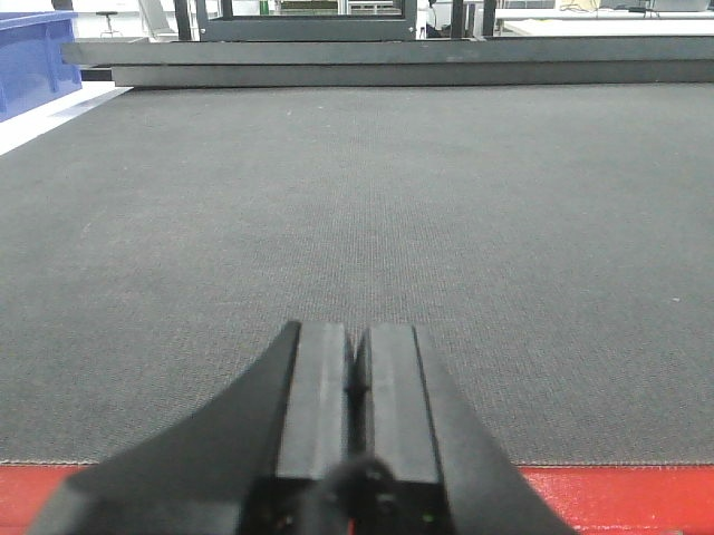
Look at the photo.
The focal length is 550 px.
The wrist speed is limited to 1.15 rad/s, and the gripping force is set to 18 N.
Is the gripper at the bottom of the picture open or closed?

Closed, or very nearly so

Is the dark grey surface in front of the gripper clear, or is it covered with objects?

Clear of objects

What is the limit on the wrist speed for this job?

1.15 rad/s

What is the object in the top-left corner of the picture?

It is a blue plastic bin.

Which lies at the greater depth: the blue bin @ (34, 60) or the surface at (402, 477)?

blue bin @ (34, 60)

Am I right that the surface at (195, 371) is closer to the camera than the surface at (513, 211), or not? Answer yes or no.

yes

